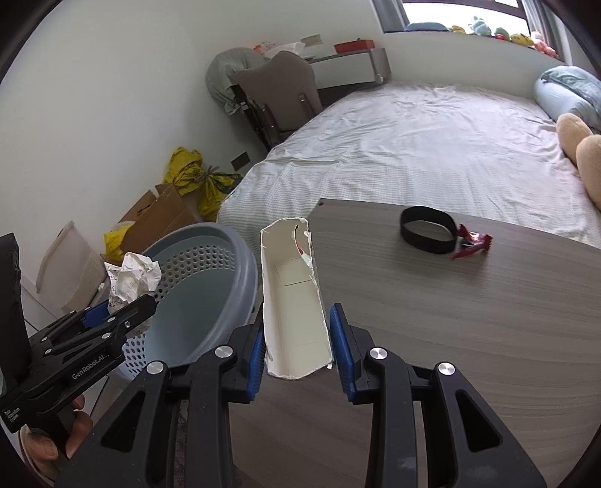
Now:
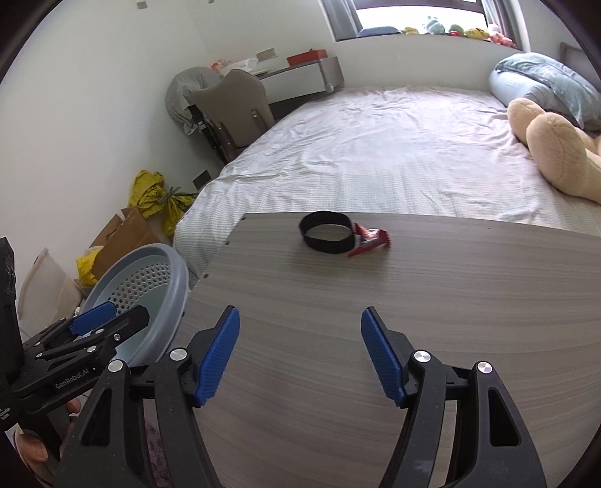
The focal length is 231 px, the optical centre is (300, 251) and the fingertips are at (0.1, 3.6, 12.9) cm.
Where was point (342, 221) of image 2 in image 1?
[442, 220]
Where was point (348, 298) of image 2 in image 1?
[454, 303]
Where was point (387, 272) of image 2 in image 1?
[487, 278]
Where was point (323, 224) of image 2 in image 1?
[418, 220]
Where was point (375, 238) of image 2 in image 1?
[480, 243]
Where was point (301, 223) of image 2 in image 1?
[401, 217]
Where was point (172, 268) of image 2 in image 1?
[237, 251]
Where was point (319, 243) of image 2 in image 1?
[424, 242]
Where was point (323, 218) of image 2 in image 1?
[422, 214]
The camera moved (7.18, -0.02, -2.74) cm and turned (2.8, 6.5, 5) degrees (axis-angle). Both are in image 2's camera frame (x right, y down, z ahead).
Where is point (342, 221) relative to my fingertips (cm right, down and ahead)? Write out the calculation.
Match in image 1: (442, 220)
Lens distortion: too large to triangulate
Depth ≈ 25.1 cm
Right of the camera = (x - centre x) × depth / focal length = (342 - 300) × 25.1 / 231 = 4.6 cm
Down from the camera = (y - centre y) × depth / focal length = (221 - 251) × 25.1 / 231 = -3.3 cm
Offset = (right, down, depth) - fingertips = (4.6, -3.3, 25.1) - (0.1, 3.6, 12.9) = (4.5, -6.9, 12.2) cm
Would the fingertips close on that exact spot? no
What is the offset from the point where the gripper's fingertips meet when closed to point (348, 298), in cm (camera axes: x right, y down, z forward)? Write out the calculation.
Match in image 1: (454, 303)
Lens distortion: too large to triangulate
Depth ≈ 19.7 cm
Right of the camera = (x - centre x) × depth / focal length = (348 - 300) × 19.7 / 231 = 4.1 cm
Down from the camera = (y - centre y) × depth / focal length = (298 - 251) × 19.7 / 231 = 4.0 cm
Offset = (right, down, depth) - fingertips = (4.1, 4.0, 19.7) - (0.1, 3.6, 12.9) = (4.0, 0.4, 6.8) cm
Would the fingertips close on that exact spot? no
